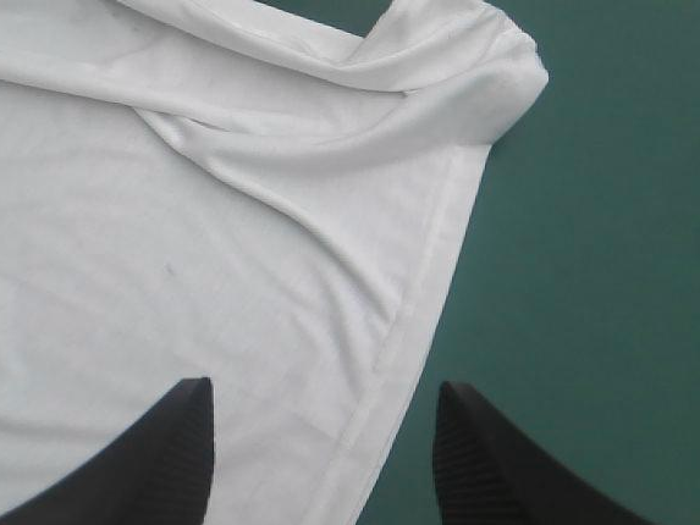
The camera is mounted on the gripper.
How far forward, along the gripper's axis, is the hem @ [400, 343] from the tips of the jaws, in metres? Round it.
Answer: roughly 0.18 m
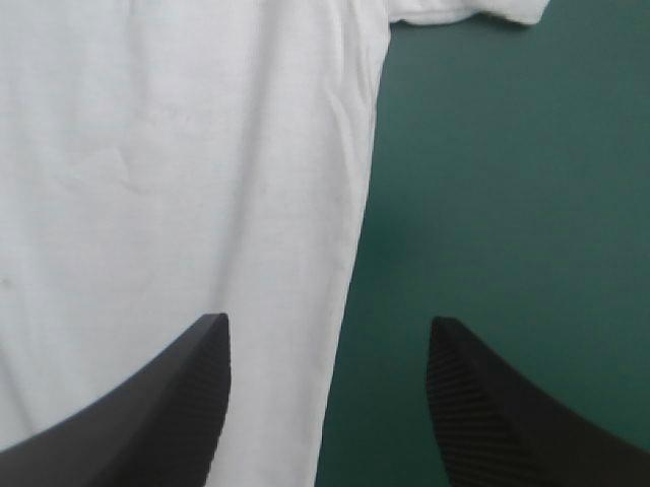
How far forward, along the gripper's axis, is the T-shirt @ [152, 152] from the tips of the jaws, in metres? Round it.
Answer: roughly 0.11 m
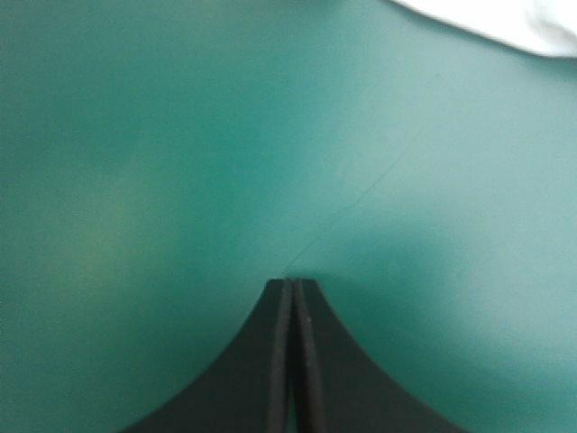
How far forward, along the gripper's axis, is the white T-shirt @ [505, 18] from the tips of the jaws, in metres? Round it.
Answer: roughly 0.02 m
